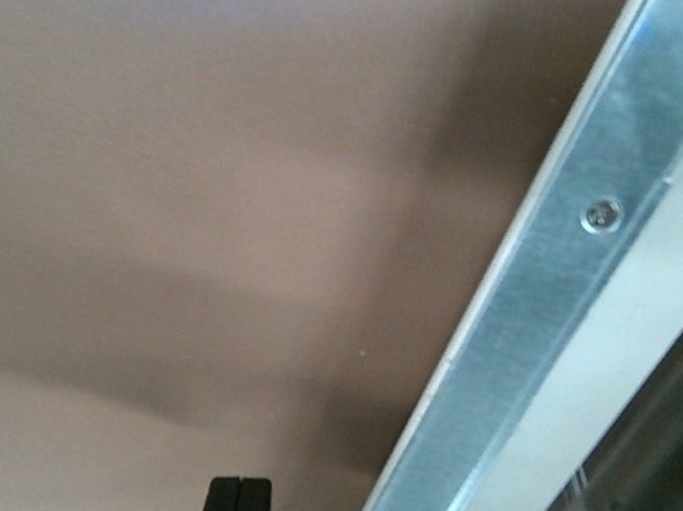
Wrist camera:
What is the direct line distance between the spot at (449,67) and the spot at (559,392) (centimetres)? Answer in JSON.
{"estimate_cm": 8.8}
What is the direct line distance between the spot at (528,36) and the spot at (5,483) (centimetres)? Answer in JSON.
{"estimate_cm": 22.2}
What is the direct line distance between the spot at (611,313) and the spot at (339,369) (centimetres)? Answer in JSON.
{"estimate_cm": 7.4}
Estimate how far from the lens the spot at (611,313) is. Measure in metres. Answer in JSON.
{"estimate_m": 0.158}
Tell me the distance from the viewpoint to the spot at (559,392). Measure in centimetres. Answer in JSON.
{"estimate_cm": 16.9}
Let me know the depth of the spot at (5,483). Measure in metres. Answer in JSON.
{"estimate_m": 0.217}
